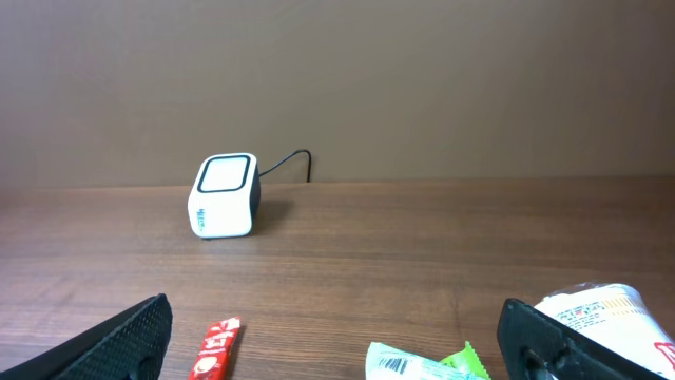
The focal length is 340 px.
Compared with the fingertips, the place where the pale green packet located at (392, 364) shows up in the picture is lower.
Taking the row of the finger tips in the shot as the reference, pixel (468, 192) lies above it.
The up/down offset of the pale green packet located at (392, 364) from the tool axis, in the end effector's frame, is 13 cm down.
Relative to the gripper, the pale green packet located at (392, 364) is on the right.
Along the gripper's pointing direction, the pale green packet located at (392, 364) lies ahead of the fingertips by 9 cm.
